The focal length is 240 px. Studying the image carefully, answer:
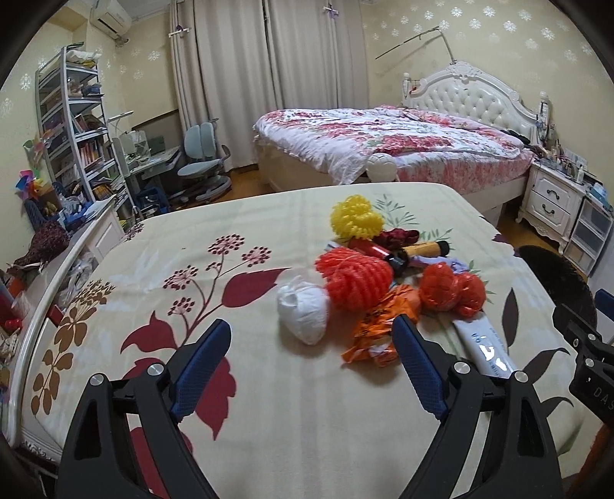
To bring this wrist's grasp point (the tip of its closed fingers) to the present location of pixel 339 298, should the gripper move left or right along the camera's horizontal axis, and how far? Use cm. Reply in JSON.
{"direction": "right", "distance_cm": 2.6}

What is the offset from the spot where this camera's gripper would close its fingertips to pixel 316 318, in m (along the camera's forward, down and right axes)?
(0.056, 0.014, 0.006)

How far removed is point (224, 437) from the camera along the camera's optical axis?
0.440ft

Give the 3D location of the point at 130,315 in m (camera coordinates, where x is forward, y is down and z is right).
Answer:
(0.239, 0.075, -0.235)

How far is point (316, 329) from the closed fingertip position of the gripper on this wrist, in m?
0.061

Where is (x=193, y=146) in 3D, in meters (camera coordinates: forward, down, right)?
(2.098, -1.186, -1.225)

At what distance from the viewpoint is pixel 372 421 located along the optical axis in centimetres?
13.8

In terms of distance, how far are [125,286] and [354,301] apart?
0.341 meters

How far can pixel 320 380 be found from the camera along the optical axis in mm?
171

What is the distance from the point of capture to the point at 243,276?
0.280m

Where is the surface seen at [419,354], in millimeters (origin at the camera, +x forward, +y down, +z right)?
(75, 35, 41)

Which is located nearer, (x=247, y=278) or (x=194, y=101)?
(x=247, y=278)

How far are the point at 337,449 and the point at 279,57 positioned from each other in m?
3.222

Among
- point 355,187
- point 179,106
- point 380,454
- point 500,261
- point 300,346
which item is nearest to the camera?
point 380,454

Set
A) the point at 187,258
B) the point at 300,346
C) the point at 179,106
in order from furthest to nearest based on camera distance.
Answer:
the point at 179,106 > the point at 187,258 > the point at 300,346

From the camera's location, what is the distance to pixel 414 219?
34.4 centimetres

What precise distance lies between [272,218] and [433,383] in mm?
361

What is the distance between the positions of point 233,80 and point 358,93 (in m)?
1.715

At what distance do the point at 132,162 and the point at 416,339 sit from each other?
94.04 inches

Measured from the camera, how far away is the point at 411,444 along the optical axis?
117mm

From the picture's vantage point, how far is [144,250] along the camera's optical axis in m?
0.365

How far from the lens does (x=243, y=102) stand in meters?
2.269

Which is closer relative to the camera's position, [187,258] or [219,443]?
[219,443]

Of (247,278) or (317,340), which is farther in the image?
(247,278)

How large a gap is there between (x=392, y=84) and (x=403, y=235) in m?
3.473

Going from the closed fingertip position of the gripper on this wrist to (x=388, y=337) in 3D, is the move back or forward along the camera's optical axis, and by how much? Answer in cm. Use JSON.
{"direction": "forward", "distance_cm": 3.3}

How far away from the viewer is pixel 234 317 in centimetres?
23.2
